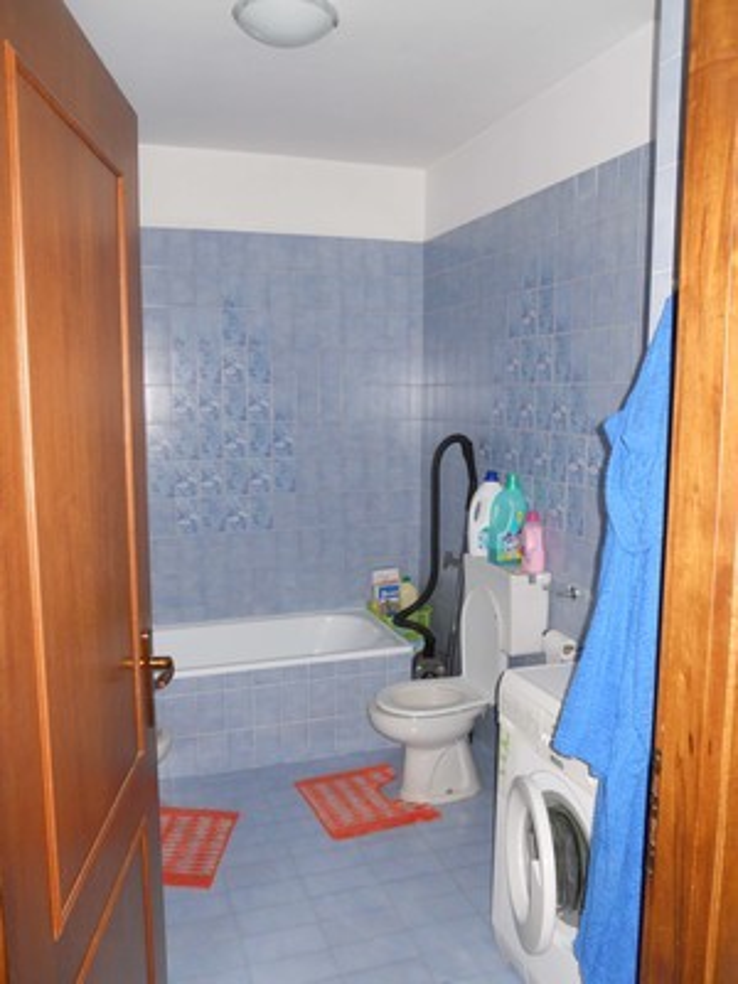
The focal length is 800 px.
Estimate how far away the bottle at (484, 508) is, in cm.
326.3
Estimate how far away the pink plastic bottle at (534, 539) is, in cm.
303.3
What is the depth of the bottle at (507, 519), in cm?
313.3
